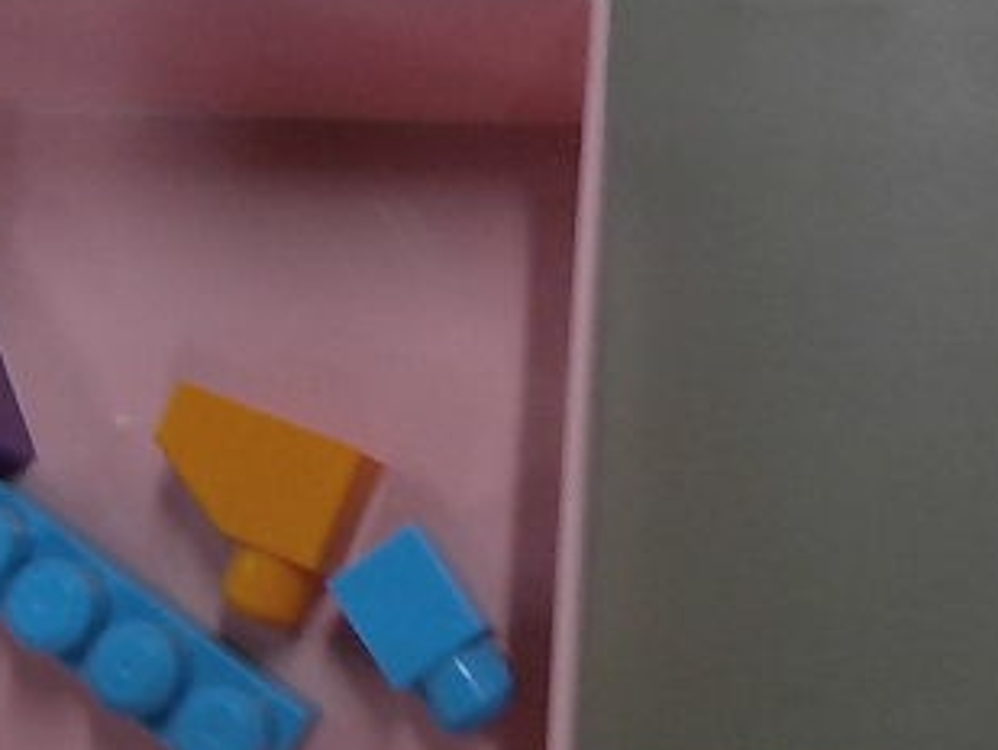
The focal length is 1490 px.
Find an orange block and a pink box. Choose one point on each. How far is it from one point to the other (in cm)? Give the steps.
Orange block: pixel (282, 492), depth ≈ 44.6 cm
Pink box: pixel (292, 185), depth ≈ 50.6 cm
Gap across the image ≈ 9.5 cm
Depth gap = 50.6 - 44.6 = 6.0 cm
Straight-line distance = √(gap across the image² + depth gap²) = √(9.5² + 6.0²) = 11.2 cm
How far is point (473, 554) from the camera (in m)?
0.466
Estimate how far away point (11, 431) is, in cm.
47.8
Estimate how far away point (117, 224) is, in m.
0.510
